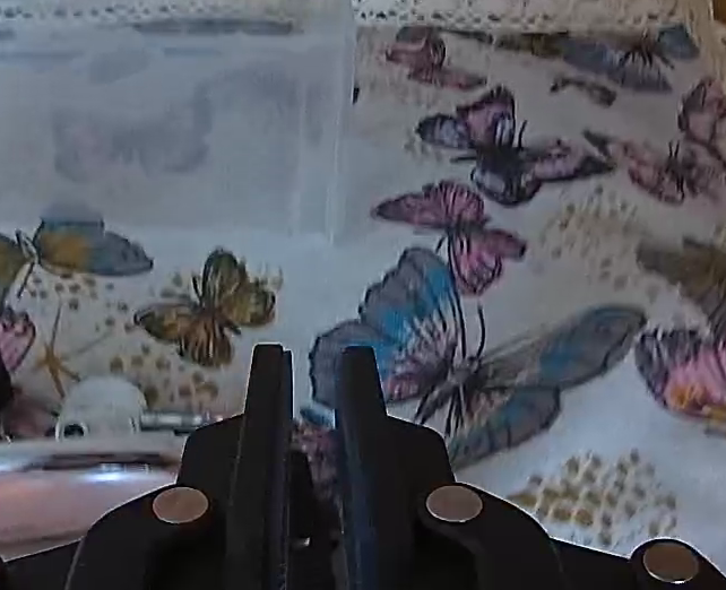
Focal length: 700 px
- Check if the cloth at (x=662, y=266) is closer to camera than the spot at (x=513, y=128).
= Yes
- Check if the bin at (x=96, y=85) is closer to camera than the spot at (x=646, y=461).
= No
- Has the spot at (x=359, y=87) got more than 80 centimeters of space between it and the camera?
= No
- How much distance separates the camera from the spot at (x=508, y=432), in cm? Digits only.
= 16.9
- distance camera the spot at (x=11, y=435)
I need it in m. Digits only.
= 0.172
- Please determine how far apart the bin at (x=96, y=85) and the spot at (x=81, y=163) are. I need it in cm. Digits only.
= 3.3
